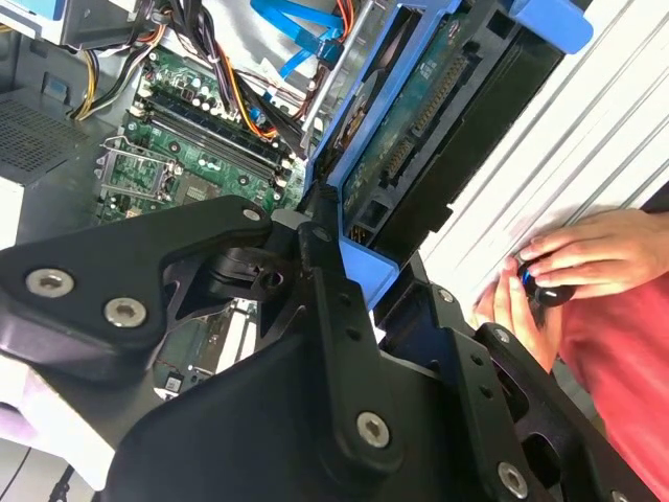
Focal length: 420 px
- Checking: how far is the disk near x=418, y=115 from my camera right now?
- About 111 millimeters.
- Checking: how far is the point at x=336, y=253 from my camera right now?
- About 114 millimeters.
- Checking: how far is the point at x=564, y=27 from my camera right now?
- About 91 millimeters.
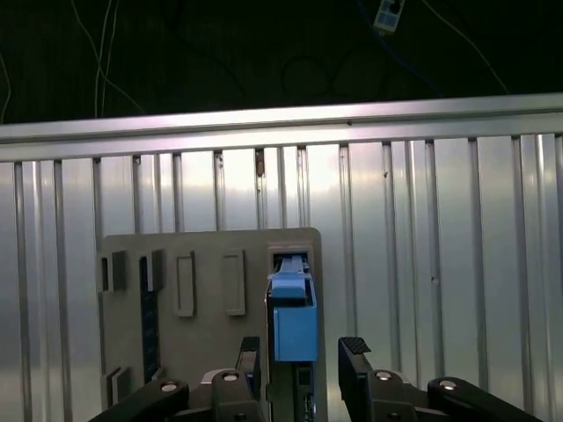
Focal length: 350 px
- Checking: how far is the disk near x=294, y=323 from my camera right now?
- About 168 millimeters.
- Checking: how far is the point at x=170, y=239 from my camera right now?
- About 325 millimeters.
- Checking: how far is the point at x=253, y=128 from my camera right now?
- About 333 millimeters.
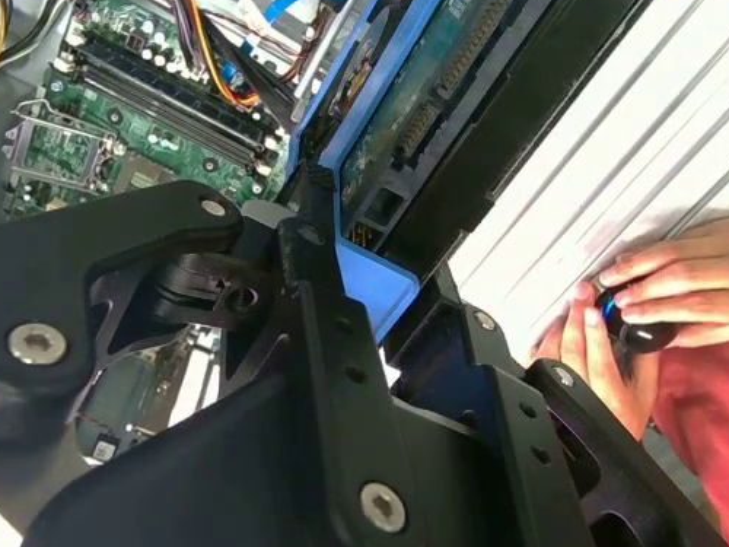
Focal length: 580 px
- Checking: how far is the circuit board near x=443, y=76 from my camera right now?
- About 110 millimeters.
- Checking: how far is the point at x=426, y=486 from my camera right now?
- About 81 millimeters.
- Checking: how far is the point at x=391, y=196 from my camera right now?
- About 123 millimeters.
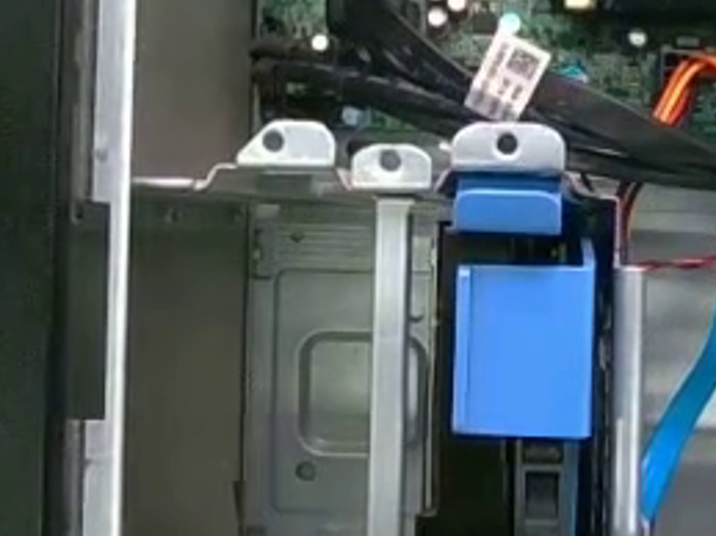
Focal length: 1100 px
- Checking: how far is the cage near x=313, y=363 from my camera right now?
- About 333 millimeters.
- Checking: how far is the disk near x=523, y=332 from my camera right now?
- About 169 millimeters.
- Checking: how far is the point at x=299, y=506 from my camera right now?
- About 334 millimeters.
